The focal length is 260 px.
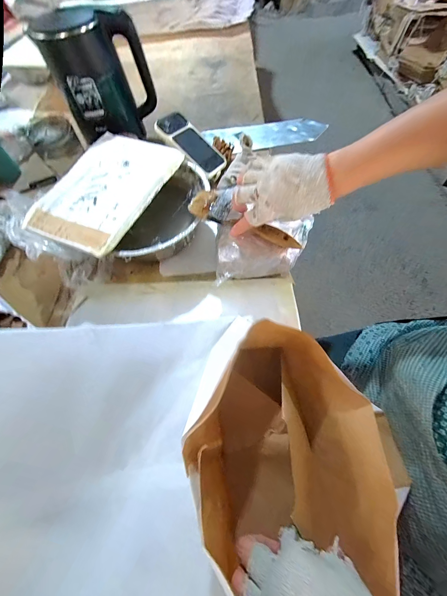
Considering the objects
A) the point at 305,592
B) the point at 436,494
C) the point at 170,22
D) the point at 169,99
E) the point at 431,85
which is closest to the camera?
the point at 305,592

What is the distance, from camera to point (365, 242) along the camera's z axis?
1268 mm

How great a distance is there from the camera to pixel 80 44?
1.546ft

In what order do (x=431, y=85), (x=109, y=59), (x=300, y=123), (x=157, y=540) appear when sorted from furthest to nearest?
(x=431, y=85)
(x=300, y=123)
(x=109, y=59)
(x=157, y=540)

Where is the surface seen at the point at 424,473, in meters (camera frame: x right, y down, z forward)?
(0.208, 0.182, 0.270)

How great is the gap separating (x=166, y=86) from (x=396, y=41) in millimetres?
1785

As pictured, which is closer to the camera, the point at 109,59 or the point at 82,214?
the point at 82,214

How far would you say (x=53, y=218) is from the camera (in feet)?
1.394

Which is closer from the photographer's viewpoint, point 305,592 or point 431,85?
point 305,592

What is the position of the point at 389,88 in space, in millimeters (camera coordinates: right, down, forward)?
(1084, -1369, 1705)

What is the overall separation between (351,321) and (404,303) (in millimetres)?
252

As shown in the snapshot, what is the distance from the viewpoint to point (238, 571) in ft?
0.757

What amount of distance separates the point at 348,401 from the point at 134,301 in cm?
34.2

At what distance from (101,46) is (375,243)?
49.36 inches

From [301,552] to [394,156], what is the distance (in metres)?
0.392

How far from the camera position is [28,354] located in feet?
1.001

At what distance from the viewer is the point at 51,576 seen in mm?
270

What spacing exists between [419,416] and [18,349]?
1.493ft

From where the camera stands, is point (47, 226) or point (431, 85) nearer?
point (47, 226)

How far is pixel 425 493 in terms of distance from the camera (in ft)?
0.873

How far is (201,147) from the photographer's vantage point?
0.547 meters

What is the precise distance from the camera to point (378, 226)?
1286 mm

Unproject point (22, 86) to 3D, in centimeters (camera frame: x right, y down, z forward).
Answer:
(-61.4, -64.5, 79.5)
